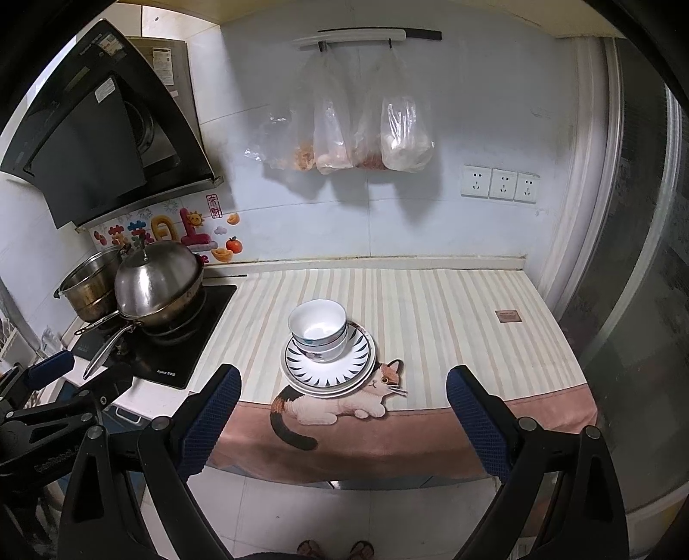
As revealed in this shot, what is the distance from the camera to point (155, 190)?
23.85 inches

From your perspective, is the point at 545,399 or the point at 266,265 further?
the point at 266,265

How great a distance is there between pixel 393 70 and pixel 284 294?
680mm

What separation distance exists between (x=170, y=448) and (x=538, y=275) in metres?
1.041

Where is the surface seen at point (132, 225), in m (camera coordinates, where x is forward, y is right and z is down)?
(0.777, -0.827, -0.258)

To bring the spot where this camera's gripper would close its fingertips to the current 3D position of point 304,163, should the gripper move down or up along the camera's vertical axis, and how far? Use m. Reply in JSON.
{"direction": "up", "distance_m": 0.345}

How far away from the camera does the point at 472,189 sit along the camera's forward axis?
2.122 ft

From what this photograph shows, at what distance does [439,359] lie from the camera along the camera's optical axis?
56.3 centimetres

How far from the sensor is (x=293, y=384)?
498 mm

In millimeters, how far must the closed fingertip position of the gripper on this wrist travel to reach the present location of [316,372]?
431

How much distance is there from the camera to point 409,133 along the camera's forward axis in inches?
17.92

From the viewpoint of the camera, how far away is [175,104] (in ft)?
1.257

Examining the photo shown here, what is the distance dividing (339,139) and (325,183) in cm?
18.3

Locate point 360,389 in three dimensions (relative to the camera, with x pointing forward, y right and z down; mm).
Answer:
(524, 35, 203)

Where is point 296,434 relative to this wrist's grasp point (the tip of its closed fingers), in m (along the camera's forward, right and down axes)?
(0.322, -0.090, 0.237)

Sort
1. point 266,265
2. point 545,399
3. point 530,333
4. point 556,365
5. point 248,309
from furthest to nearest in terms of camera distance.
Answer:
point 266,265 → point 248,309 → point 530,333 → point 556,365 → point 545,399

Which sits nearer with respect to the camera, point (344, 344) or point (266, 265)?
point (344, 344)

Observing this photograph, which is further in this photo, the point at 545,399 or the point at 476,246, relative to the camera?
the point at 476,246

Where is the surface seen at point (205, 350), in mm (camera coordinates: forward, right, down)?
(628, -368, 157)

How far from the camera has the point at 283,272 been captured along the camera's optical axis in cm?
87.1

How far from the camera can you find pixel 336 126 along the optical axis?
1.627 ft

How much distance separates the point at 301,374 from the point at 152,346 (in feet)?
1.581

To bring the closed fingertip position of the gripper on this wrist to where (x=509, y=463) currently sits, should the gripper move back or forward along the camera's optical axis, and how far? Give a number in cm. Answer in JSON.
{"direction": "back", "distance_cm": 7.2}

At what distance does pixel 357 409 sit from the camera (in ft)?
1.597

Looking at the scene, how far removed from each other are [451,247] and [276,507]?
1269 mm

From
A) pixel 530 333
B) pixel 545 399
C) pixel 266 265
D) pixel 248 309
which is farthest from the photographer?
pixel 266 265

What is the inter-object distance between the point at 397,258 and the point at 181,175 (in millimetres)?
694
